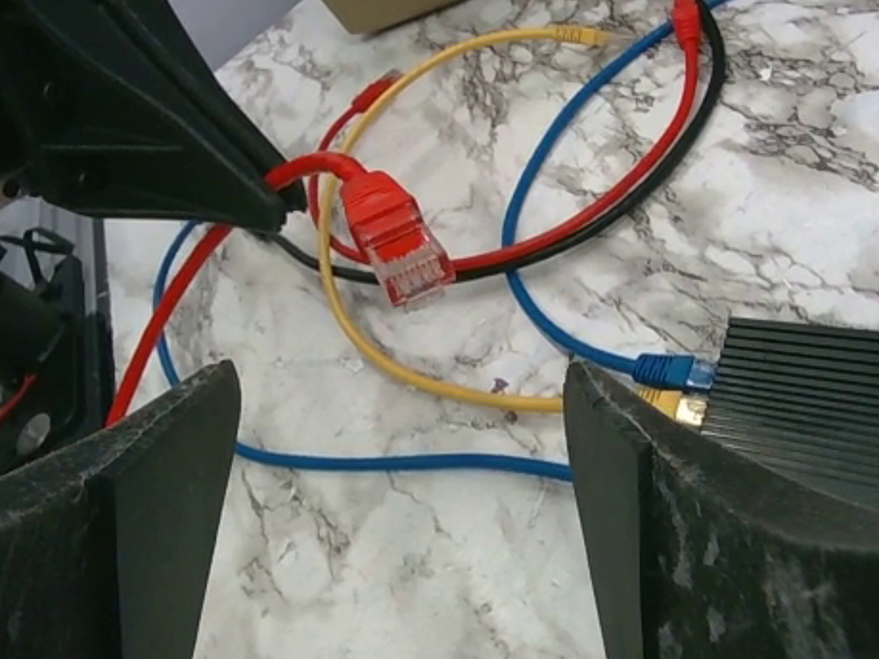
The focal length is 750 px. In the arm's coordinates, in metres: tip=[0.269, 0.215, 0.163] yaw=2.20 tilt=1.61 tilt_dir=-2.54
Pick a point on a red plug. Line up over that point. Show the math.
Red plug: pixel (410, 265)
Going straight down, the gripper lands at: (628, 614)
Gap right in the image ≈ 0.018 m, ignoring height (the point only appears left of the landing spot because of the viewpoint)
Gap up in the image ≈ 0.002 m
Image right, in the arm's axes = (cos(yaw), sin(yaw)) = (cos(2.20), sin(2.20)) = (-0.589, 0.808)
Image up, in the arm's axes = (-sin(yaw), cos(yaw)) = (-0.808, -0.589)
Move = gap right * image right + gap up * image up = 0.018 * (-0.589, 0.808) + 0.002 * (-0.808, -0.589) = (-0.012, 0.013) m
New position = tip + move = (0.269, 0.215) + (-0.012, 0.013) = (0.257, 0.228) m
Distance to move = sqrt((-0.012)^2 + 0.013^2) = 0.018 m
Lined up to begin with (within 0.02 m)? 0.018 < 0.02, so yes
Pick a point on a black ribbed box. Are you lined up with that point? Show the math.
Black ribbed box: pixel (845, 410)
Going straight down, the gripper lands at: (628, 614)
Gap right in the image ≈ 0.084 m
Gap up in the image ≈ 0.036 m
Image right, in the arm's axes = (cos(yaw), sin(yaw)) = (cos(2.20), sin(2.20)) = (-0.589, 0.808)
Image up, in the arm's axes = (-sin(yaw), cos(yaw)) = (-0.808, -0.589)
Move = gap right * image right + gap up * image up = 0.084 * (-0.589, 0.808) + 0.036 * (-0.808, -0.589) = (-0.079, 0.047) m
New position = tip + move = (0.269, 0.215) + (-0.079, 0.047) = (0.190, 0.262) m
Distance to move = sqrt((-0.079)^2 + 0.047^2) = 0.092 m
Lined up (within 0.02 m)? 0.092 >= 0.02, so no
